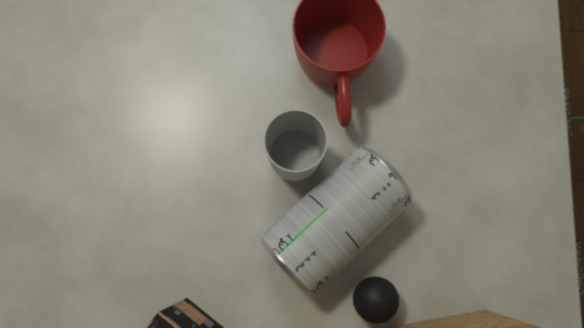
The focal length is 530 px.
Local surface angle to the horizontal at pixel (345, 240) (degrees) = 31
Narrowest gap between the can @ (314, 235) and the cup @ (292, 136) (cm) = 1.1
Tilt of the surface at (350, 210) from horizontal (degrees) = 3
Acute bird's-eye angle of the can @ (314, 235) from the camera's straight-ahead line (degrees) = 46
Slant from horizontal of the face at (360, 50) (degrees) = 0
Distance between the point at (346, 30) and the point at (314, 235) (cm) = 20.9
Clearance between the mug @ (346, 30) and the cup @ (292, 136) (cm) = 2.0
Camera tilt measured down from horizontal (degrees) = 81
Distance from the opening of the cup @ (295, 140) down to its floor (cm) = 6.5
